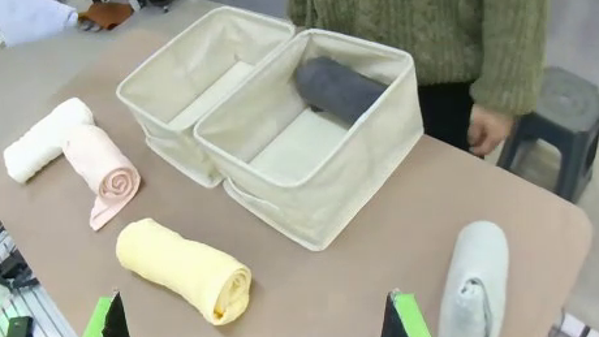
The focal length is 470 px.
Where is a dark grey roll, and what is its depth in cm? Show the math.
Location: (330, 87)
Edge pixels: (325, 111), (347, 67)
Size in the image = √((347 − 325)² + (111 − 67)²) = 49 px
Actual size ≈ 8.0 cm
Depth = focal length × actual size ÷ size in the image = 470 × 8.0 ÷ 49 = 76.7 cm
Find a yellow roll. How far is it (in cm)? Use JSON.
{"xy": [214, 283], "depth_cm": 57.4}
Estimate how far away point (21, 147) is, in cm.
93.6
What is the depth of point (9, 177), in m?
1.004
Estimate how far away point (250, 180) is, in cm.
61.6
